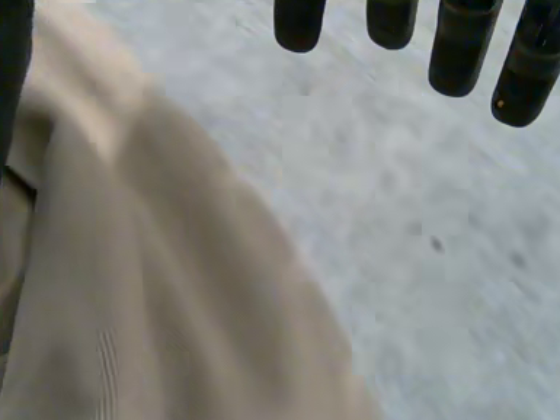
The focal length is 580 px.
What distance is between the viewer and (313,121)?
0.555 m

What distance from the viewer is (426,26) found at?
0.549m

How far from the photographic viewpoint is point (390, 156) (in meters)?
0.542

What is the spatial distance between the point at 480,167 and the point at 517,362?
180mm

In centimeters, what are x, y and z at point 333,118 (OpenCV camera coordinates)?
(5.1, -8.6, 55.3)

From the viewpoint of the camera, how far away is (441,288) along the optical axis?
52.3 centimetres

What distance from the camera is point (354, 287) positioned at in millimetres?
534

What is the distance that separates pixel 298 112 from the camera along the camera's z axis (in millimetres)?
558

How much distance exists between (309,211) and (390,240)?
0.265 feet

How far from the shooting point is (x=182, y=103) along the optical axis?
0.574m

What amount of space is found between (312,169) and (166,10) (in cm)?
21.8

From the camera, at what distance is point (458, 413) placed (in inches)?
20.06

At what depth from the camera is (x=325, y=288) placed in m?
0.537

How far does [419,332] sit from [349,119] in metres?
0.209

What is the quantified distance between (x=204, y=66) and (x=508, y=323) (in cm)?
37.7

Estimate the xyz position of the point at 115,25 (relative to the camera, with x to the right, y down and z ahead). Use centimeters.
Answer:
(-16.6, -18.6, 59.1)

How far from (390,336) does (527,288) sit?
0.130 metres

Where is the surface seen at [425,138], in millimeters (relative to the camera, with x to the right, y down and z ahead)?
(135, -66, 540)
